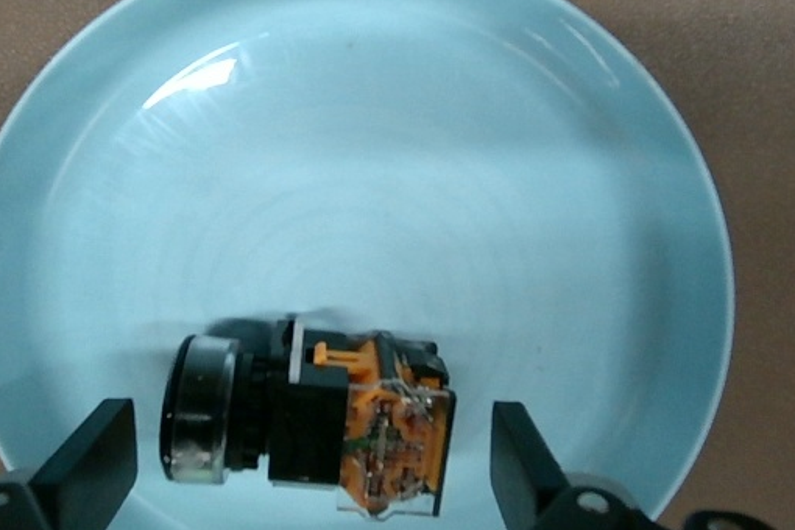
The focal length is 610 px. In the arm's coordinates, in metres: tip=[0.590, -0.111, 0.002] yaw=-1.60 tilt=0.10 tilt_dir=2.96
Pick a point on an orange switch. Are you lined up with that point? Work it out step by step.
Orange switch: pixel (315, 426)
Spot straight below the gripper: (313, 434)
Gap right in the picture ≈ 0.004 m
Gap up in the picture ≈ 0.016 m
Picture right, in the arm's axes = (cos(yaw), sin(yaw)) = (cos(-1.60), sin(-1.60)) = (-0.029, -1.000)
Picture up, in the arm's axes = (-sin(yaw), cos(yaw)) = (1.000, -0.029)
Move = gap right × picture right + gap up × picture up = 0.004 × (-0.029, -1.000) + 0.016 × (1.000, -0.029) = (0.016, -0.004) m
New position = tip + move = (0.590, -0.111) + (0.016, -0.004) = (0.606, -0.115) m
Length of the move = √(0.016² + (-0.004)²) = 0.016 m
Lined up (within 0.02 m)? 0.016 < 0.02, so yes
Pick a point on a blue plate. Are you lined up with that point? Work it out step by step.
Blue plate: pixel (362, 106)
Spot straight below the gripper: (313, 434)
Gap right in the picture ≈ 0.015 m
Gap up in the picture ≈ 0.087 m
Picture right, in the arm's axes = (cos(yaw), sin(yaw)) = (cos(-1.60), sin(-1.60)) = (-0.029, -1.000)
Picture up, in the arm's axes = (-sin(yaw), cos(yaw)) = (1.000, -0.029)
Move = gap right × picture right + gap up × picture up = 0.015 × (-0.029, -1.000) + 0.087 × (1.000, -0.029) = (0.087, -0.018) m
New position = tip + move = (0.590, -0.111) + (0.087, -0.018) = (0.677, -0.129) m
Length of the move = √(0.087² + (-0.018)²) = 0.089 m
Lined up (within 0.02 m)? 0.089 ≥ 0.02, so no
